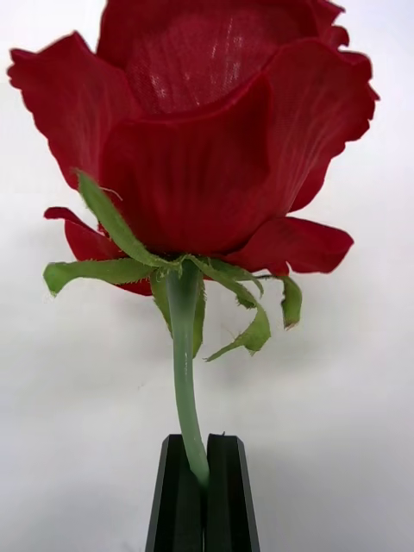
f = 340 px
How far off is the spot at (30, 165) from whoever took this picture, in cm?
16.1 cm
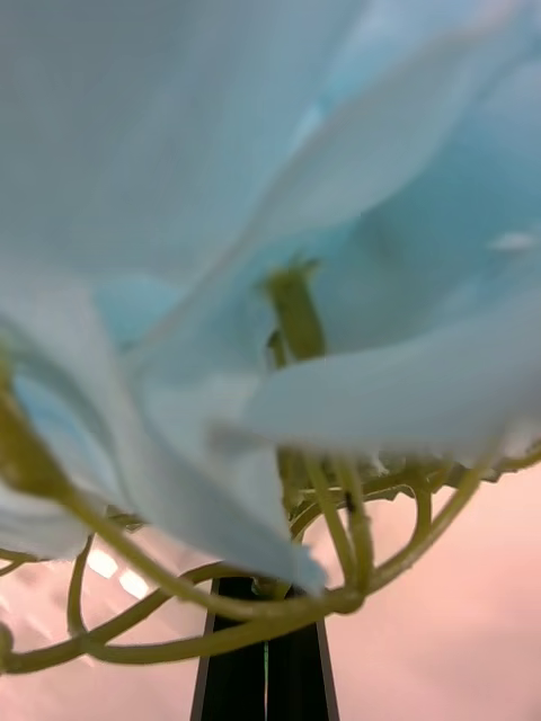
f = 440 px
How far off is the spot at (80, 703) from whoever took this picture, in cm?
27.2 cm
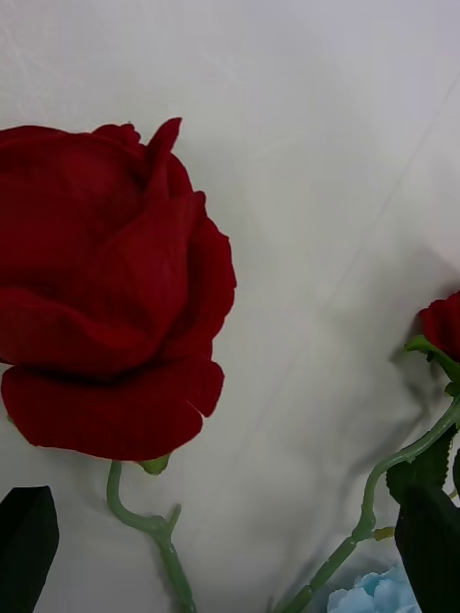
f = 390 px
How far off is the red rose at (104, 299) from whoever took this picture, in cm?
7.8 cm
